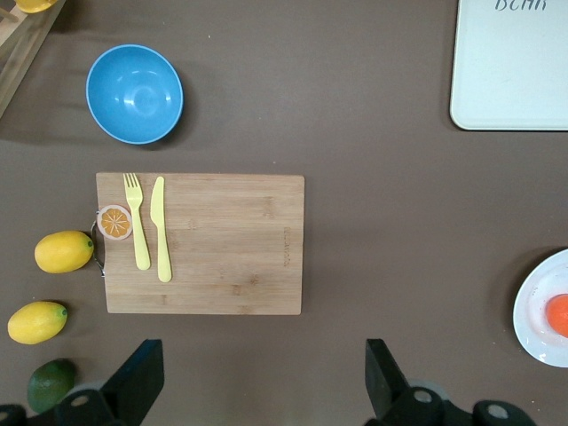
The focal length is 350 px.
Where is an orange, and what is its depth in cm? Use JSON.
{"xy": [113, 219], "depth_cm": 55.0}
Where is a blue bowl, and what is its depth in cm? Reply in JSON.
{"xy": [135, 93], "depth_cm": 52.4}
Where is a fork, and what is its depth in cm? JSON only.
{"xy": [133, 188], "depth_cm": 54.1}
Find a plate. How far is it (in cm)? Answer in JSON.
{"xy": [545, 283], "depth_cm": 59.6}
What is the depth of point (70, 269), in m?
0.53
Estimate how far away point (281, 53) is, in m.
0.53
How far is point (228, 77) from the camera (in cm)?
53.3
